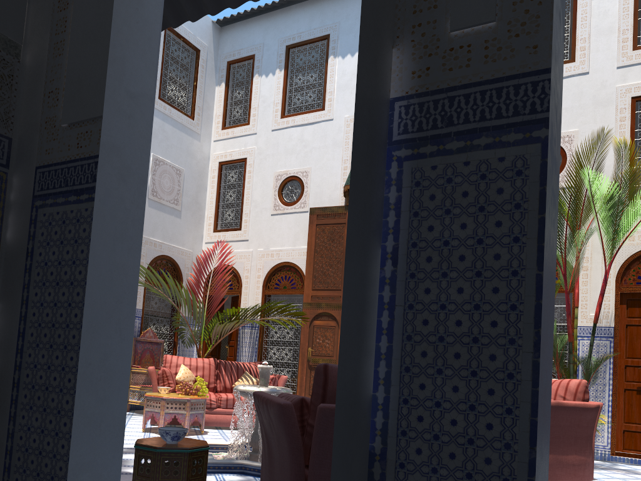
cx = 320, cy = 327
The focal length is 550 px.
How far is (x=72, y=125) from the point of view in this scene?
1552mm

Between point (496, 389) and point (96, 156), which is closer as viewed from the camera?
point (496, 389)

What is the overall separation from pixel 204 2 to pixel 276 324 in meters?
7.32

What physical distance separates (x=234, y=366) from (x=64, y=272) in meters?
4.34

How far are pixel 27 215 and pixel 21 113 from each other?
13.4 inches

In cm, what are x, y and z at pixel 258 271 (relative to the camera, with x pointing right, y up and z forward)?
(-78, 70, 692)

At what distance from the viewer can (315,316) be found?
20.9 feet

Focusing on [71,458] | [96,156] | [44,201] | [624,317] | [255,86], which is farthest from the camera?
[255,86]

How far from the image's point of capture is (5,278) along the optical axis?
5.46 feet

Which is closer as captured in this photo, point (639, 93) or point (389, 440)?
point (389, 440)

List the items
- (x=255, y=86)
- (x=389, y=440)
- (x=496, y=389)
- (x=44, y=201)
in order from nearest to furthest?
(x=496, y=389) < (x=389, y=440) < (x=44, y=201) < (x=255, y=86)

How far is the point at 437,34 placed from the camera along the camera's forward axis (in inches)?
40.8

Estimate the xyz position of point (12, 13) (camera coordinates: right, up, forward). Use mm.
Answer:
(-946, 962, 1682)

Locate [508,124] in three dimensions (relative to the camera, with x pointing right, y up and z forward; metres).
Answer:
(0.33, 0.35, 0.96)

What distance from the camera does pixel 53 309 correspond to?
1516mm

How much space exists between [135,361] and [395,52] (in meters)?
5.81

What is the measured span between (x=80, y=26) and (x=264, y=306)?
14.4 feet

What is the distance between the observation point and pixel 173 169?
22.6 feet

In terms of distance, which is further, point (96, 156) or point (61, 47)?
point (61, 47)

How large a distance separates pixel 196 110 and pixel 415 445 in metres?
7.21

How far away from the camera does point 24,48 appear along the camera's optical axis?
172 cm

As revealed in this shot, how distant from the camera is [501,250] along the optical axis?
37.1 inches

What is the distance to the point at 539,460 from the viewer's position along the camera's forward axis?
78cm
